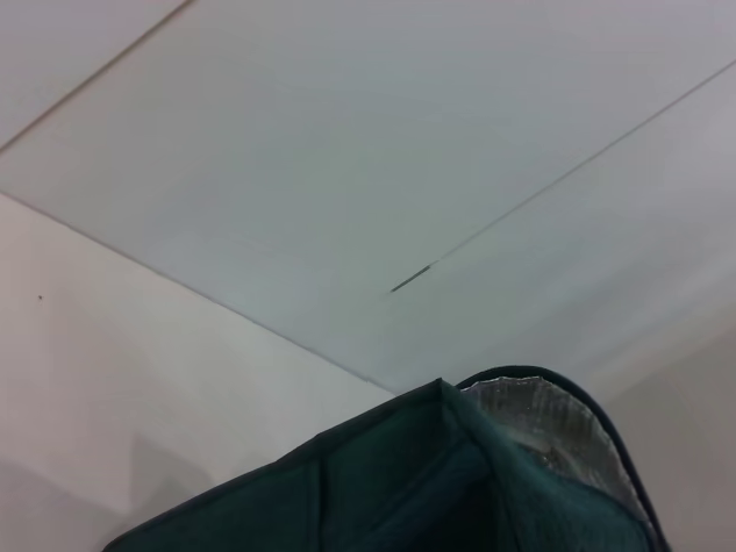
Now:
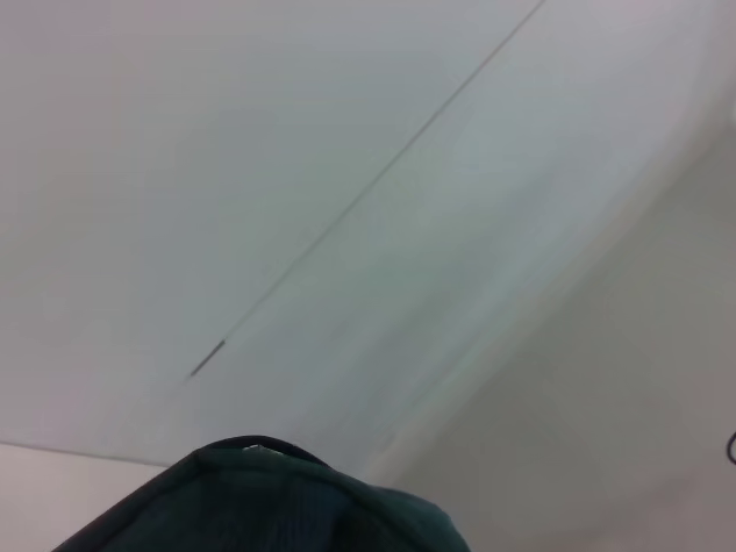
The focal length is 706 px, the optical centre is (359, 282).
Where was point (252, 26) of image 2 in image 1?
out of view
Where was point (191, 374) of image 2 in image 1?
[394, 291]
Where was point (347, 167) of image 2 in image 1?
[600, 118]
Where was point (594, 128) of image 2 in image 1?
out of view
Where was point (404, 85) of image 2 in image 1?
[687, 41]
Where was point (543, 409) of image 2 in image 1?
[710, 418]
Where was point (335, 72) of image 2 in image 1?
[625, 15]
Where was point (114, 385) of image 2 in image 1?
[331, 283]
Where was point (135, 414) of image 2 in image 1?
[338, 314]
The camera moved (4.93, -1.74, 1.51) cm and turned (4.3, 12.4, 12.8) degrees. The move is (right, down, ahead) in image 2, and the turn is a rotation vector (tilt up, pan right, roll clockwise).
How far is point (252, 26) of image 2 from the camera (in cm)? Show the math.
Match in image 1: out of view, so can't triangulate
Depth by eye ≈ 42.7 cm
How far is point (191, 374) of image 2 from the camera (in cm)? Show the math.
Match in image 1: (394, 291)
Lens distortion: small
Without the rotation = (394, 291) rotated by (-4.3, -12.4, -12.8) degrees = (248, 353)
Shift in x = 248 − 191 = 57 px
Pixels from centre = 248 − 359 = -111 px
Depth = (focal length × move right − pixels from centre × move ahead) ÷ shift = (706 × 4.93 − (-111) × 1.51) ÷ 57 = (3480.58 − (-167.61)) ÷ 57 = 3648.19 ÷ 57 = 64.0 cm
